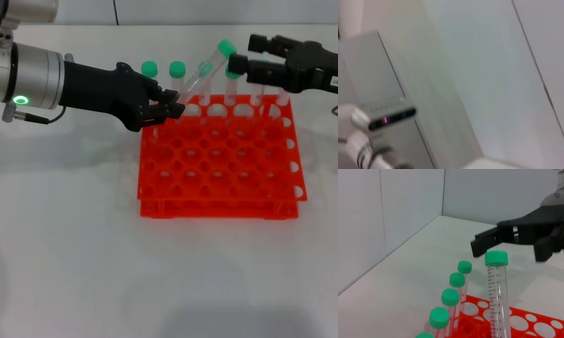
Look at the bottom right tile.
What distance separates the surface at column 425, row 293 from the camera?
0.423 metres
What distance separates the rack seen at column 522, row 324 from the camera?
0.342 metres
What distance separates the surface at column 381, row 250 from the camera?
0.502 metres
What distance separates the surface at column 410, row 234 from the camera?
0.624 metres
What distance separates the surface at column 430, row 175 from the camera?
0.653 metres
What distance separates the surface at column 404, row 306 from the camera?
0.389 metres
